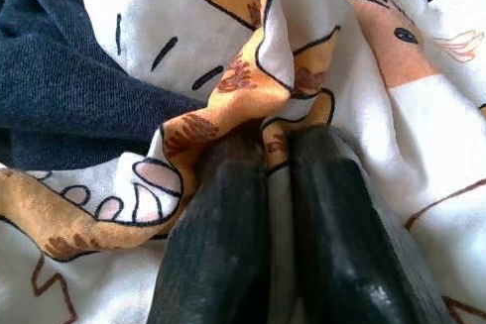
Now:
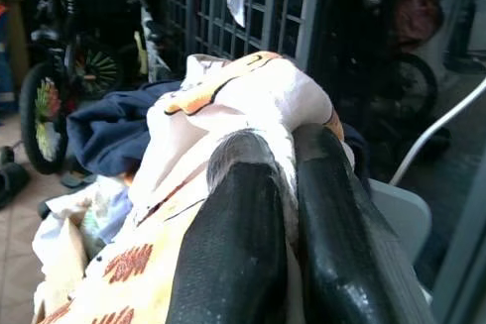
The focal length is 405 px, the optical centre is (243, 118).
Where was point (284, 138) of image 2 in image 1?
moved
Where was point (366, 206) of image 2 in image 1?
on the gripper
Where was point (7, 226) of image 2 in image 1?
out of view
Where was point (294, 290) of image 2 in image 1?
on the gripper
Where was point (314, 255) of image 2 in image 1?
on the gripper
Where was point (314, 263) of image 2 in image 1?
on the gripper
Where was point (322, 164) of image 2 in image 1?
on the gripper
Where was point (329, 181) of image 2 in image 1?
on the gripper
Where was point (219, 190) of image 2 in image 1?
on the gripper
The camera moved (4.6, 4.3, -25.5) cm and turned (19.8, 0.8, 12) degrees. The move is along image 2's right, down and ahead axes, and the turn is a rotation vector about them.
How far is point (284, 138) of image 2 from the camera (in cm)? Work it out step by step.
Same point in image 1: it moved, so can't triangulate
Depth ≈ 8.4 cm
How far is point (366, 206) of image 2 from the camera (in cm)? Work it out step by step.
Same point in image 1: it moves with the camera, so can't triangulate
Depth ≈ 6.6 cm
